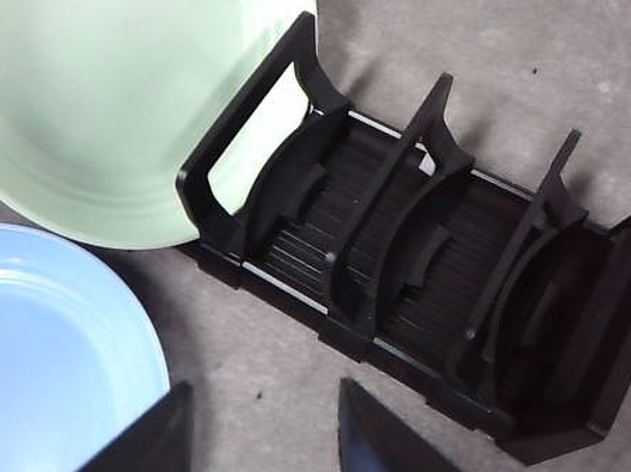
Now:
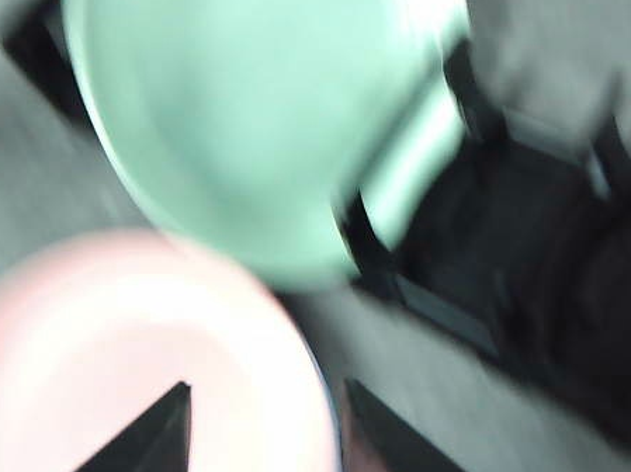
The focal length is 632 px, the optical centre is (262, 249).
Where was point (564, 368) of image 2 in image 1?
[393, 341]
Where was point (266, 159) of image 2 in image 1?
[107, 132]
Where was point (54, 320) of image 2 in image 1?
out of view
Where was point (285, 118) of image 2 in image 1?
[129, 92]
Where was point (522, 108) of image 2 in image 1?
[364, 96]
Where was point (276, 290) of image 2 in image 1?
[122, 271]
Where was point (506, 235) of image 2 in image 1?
[346, 217]
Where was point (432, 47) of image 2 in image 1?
[278, 32]
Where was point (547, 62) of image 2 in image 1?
[388, 58]
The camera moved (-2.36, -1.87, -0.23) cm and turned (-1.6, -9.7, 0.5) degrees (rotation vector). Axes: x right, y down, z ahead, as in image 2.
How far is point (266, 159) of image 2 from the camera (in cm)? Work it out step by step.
Match in image 1: (107, 132)
Lens distortion: small
With the camera's turn undone = (107, 132) rotated by (1.6, 9.7, -0.5) degrees = (215, 118)
Shift in x = 215 - 266 = -51 px
Pixels from centre = 215 - 262 = -47 px
Depth = (focal length * move right - pixels from centre * move ahead) / shift = (632 * (-2.36) - (-47) * (-0.23)) / (-51) = (-1491.52 - 10.81) / (-51) = -1502.33 / (-51) = 29.5 cm
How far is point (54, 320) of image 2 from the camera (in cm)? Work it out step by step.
Match in image 1: out of view, so can't triangulate
Estimated depth ≈ 34.1 cm
